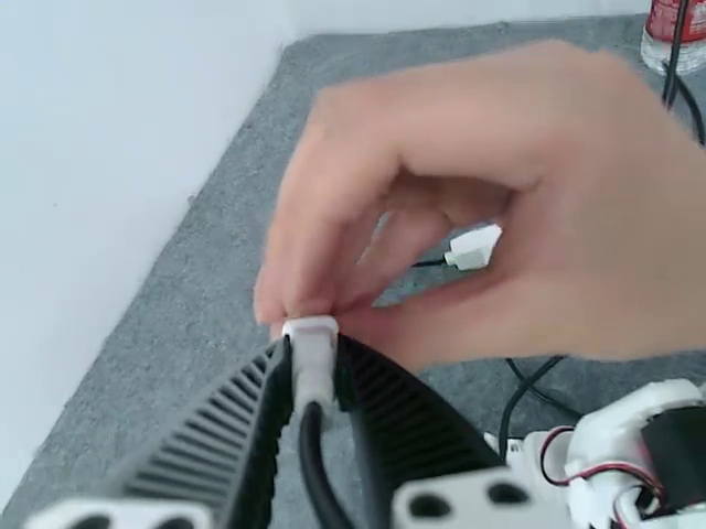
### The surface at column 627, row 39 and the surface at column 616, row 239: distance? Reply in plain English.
It comes to 539 millimetres.

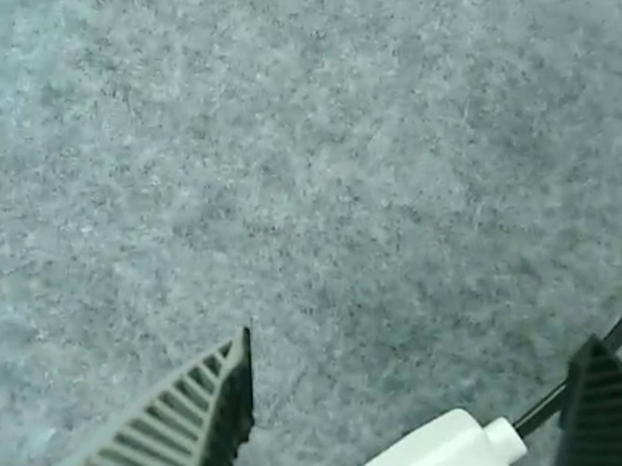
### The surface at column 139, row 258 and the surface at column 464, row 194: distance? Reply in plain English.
It comes to 105 millimetres.

